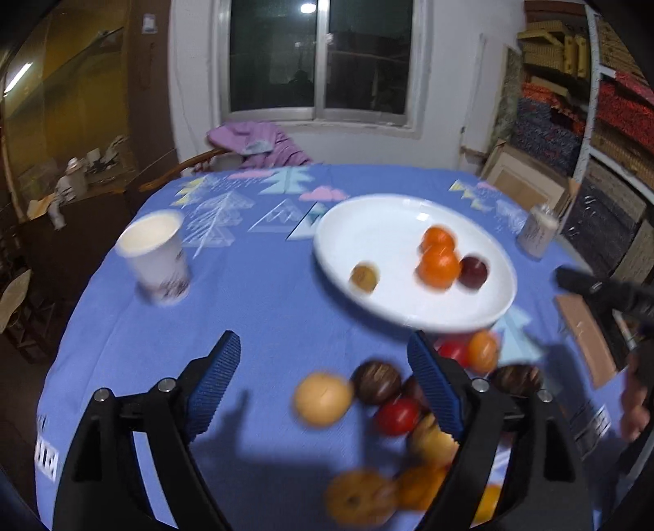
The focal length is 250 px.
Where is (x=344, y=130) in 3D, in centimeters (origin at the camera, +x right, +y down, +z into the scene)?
(11.6, -75.6, 121.5)

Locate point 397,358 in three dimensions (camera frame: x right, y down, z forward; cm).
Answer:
(6.7, 8.0, 21.1)

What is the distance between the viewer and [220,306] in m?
0.246

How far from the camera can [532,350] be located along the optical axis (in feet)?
0.672

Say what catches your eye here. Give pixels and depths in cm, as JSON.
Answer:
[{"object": "paper cup", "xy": [155, 255], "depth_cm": 19.6}]

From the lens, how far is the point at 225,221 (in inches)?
14.58

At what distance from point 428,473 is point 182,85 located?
155.4 cm

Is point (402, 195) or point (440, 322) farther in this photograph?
point (402, 195)

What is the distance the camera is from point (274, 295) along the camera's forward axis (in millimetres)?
262

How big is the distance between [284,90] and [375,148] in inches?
24.40

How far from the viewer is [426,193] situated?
0.480 meters

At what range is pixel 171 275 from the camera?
22.1 cm

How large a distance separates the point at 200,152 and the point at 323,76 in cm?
79.7

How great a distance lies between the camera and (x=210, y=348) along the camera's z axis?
0.208m

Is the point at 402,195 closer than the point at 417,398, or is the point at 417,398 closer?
the point at 417,398

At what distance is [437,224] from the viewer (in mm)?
362

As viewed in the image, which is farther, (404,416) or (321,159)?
(321,159)

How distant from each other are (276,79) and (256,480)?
1554 mm
